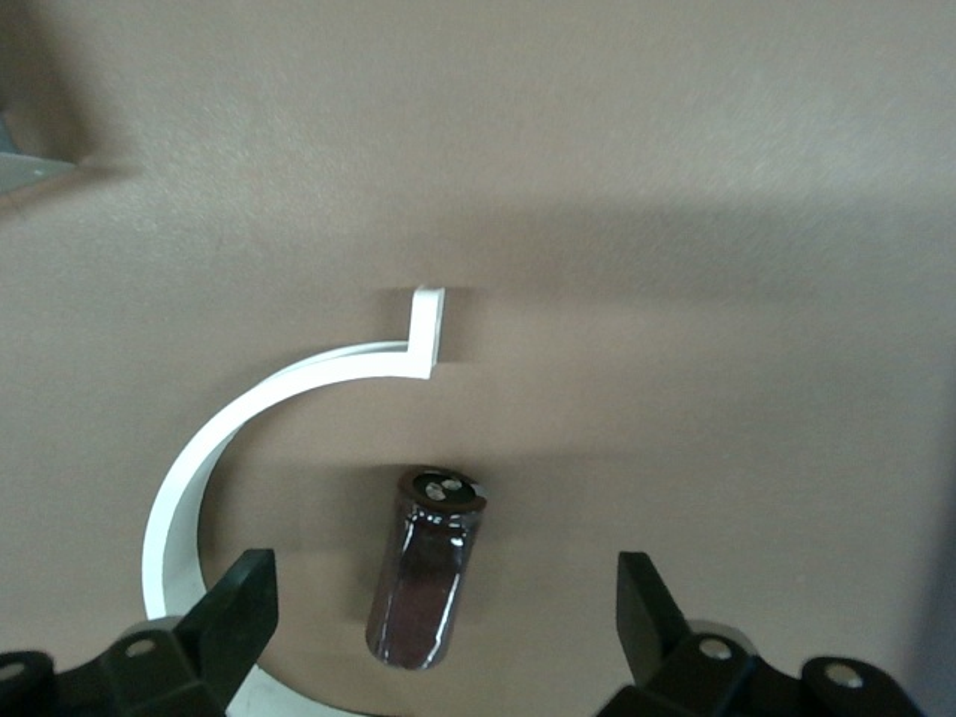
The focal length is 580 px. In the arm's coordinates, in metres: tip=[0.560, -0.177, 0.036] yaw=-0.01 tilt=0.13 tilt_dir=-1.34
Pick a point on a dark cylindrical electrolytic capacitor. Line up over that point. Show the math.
Dark cylindrical electrolytic capacitor: at (439, 504)
Spot straight below the gripper: (447, 552)
Offset right in the picture: about -0.002 m
Offset up in the picture: about 0.015 m
Picture right, in the arm's axes = (cos(yaw), sin(yaw)) = (cos(-0.01), sin(-0.01)) = (1.000, -0.010)
Picture up, in the arm's axes = (-sin(yaw), cos(yaw)) = (0.010, 1.000)
Move = offset right * picture right + offset up * picture up = -0.002 * (1.000, -0.010) + 0.015 * (0.010, 1.000) = (-0.002, 0.015) m
New position = tip + move = (0.560, -0.177) + (-0.002, 0.015) = (0.558, -0.162) m
Length of the move = sqrt((-0.002)^2 + 0.015^2) = 0.015 m
Lined up already (within 0.02 m)? 0.015 < 0.02, so yes
